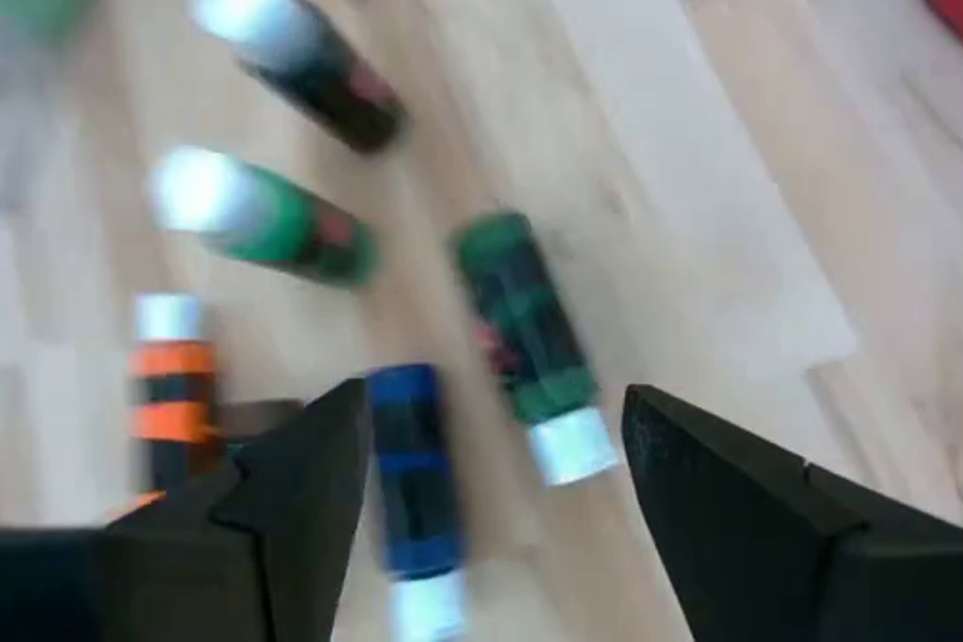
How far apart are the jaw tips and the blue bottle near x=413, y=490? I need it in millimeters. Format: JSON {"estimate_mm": 127}
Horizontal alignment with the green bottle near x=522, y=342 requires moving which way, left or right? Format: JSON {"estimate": "right"}
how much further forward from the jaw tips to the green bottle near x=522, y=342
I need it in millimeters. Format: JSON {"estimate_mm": 104}
